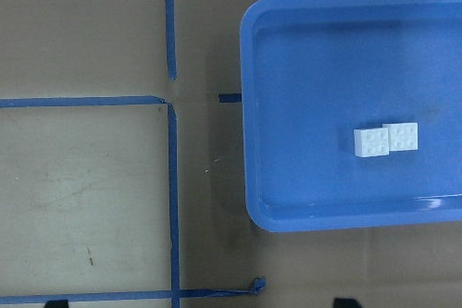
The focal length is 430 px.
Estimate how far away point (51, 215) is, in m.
0.52
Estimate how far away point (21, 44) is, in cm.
49.9
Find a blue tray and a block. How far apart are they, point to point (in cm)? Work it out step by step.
Blue tray: pixel (335, 65), depth ~ 51.1 cm
Block: pixel (372, 142), depth ~ 50.0 cm
Offset across the image ~ 10.1 cm
Depth offset = 51.1 - 50.0 = 1.1 cm
Total distance = sqrt(offset across the image**2 + depth offset**2) = sqrt(10.1**2 + 1.1**2) = 10.2 cm
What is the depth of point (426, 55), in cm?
51.4
